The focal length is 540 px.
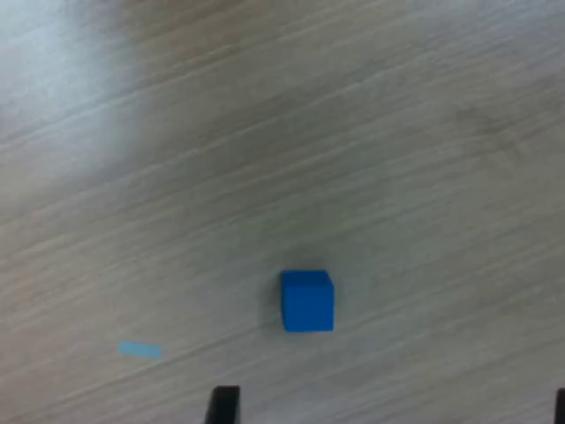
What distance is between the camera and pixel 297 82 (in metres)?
0.278

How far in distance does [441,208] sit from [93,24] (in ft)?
0.668

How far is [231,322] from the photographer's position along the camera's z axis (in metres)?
0.305

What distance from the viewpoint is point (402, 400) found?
0.322 meters

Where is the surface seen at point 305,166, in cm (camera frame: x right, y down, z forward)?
(1.3, -2.5, 28.8)

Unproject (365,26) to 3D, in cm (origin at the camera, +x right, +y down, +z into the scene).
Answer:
(4.2, -9.5, 27.4)

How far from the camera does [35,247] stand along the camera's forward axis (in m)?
0.290

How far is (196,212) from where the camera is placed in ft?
0.952

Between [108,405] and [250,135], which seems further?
[108,405]

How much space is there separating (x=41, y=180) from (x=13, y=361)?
0.105 m

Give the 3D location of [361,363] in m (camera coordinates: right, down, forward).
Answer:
(0.046, 0.087, 0.315)

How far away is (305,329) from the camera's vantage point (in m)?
0.280

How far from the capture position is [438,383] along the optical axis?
1.051 feet

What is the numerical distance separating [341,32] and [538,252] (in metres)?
0.164

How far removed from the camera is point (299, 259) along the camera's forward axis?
0.299 m

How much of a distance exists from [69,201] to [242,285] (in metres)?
0.102

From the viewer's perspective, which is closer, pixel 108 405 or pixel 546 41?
pixel 546 41

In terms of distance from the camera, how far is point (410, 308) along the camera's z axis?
1.013ft

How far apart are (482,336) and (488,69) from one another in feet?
0.493

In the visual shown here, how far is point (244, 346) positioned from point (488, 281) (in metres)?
0.144
